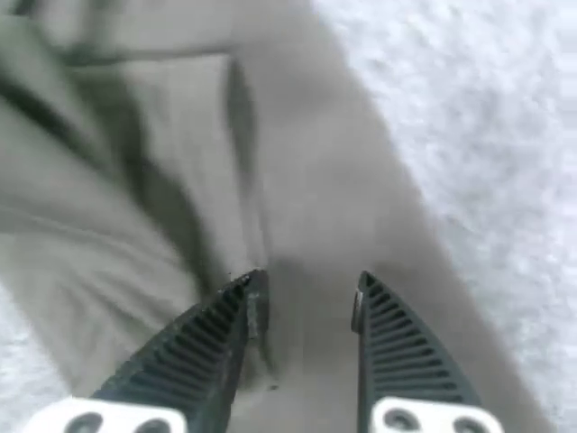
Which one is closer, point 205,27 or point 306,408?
point 205,27

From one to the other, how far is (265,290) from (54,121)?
7.6 centimetres

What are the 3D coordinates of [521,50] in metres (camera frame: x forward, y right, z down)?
(0.136, 0.075, -0.056)

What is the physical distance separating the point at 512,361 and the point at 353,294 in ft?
0.235

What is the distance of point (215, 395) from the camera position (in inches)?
3.33

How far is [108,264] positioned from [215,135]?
5.1cm

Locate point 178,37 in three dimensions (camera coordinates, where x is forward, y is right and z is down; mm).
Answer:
(121, -35, -53)

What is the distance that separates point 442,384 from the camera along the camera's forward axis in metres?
0.084

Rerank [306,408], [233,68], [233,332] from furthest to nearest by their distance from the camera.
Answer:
[306,408], [233,68], [233,332]

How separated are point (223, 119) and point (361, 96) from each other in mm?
45

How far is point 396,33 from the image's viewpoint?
0.130m

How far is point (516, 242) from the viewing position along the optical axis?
0.491ft

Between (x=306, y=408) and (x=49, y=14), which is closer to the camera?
(x=49, y=14)

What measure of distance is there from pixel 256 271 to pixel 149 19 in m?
0.081

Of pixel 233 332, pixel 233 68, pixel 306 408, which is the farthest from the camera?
pixel 306 408

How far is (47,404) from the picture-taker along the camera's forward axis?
137 mm

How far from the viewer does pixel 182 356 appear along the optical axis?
9.1 centimetres

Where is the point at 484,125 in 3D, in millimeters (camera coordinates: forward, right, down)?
(140, 64, -31)

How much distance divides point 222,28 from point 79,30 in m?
0.041

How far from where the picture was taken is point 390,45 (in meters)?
0.130

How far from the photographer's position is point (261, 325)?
124 millimetres

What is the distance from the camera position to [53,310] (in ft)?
0.420
